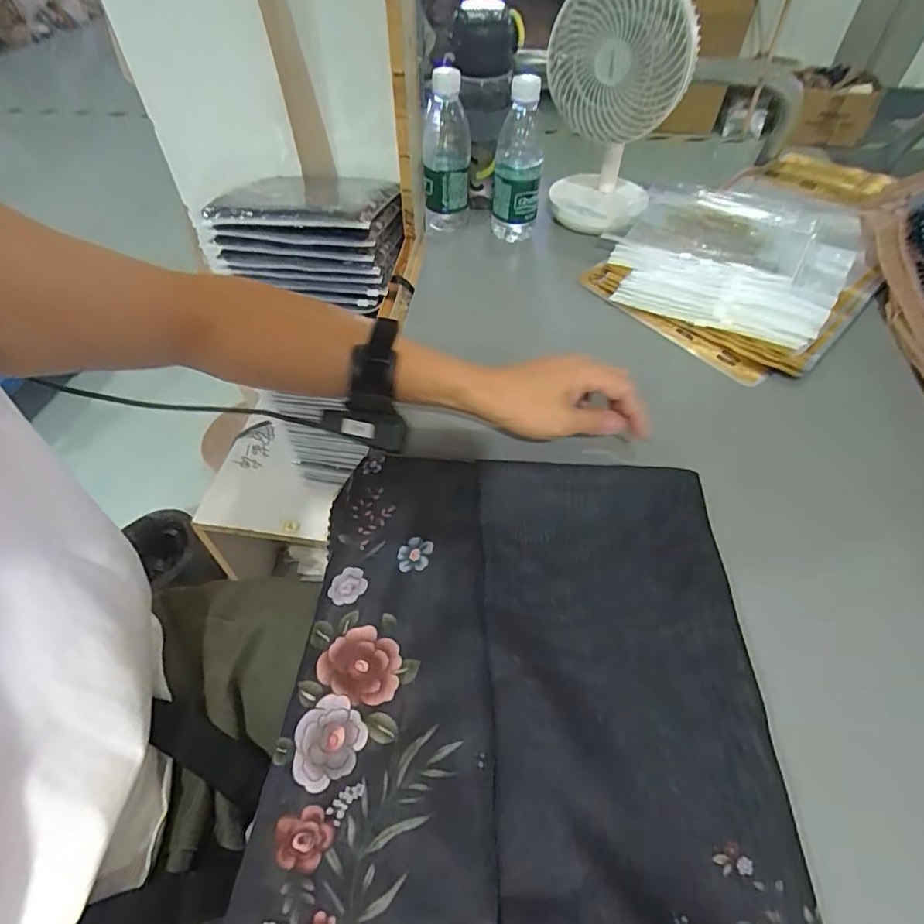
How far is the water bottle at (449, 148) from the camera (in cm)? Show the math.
Endpoints: (446, 65), (446, 232)
Physical size ~ 20.9 cm
Size in pixels = 232 - 65 = 167 px
Focal length ~ 520 px
Distance from the camera = focal length * physical size / size in pixels = 520 * 20.9 / 167 = 65.1 cm
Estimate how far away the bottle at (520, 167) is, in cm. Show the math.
Endpoints: (524, 73), (513, 242)
Physical size ~ 20.8 cm
Size in pixels = sqrt((524 - 513)**2 + (242 - 73)**2) = 169 px
Distance from the camera = focal length * physical size / size in pixels = 520 * 20.8 / 169 = 64.0 cm
